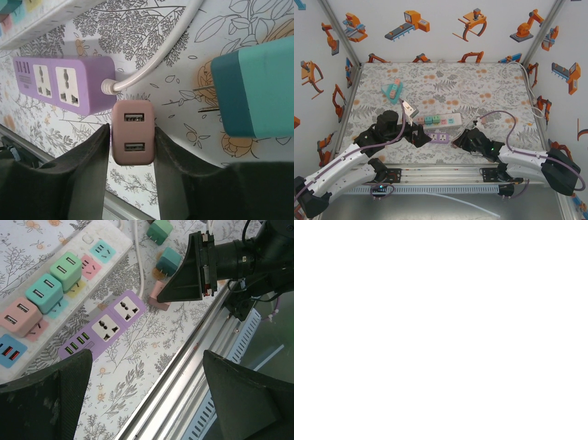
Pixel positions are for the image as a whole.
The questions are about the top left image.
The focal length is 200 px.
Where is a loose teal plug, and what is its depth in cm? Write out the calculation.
Pixel: (258, 93)
Edges: (252, 46), (252, 137)
Apparent span = 137 - 46 = 91 px
Physical span: about 4.0 cm
Distance = focal length * physical span / apparent span = 200 * 4.0 / 91 = 8.8 cm
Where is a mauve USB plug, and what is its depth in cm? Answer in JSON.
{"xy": [132, 132], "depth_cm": 12.5}
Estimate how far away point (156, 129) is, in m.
0.134
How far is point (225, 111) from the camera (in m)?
0.095
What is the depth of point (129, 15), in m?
0.151
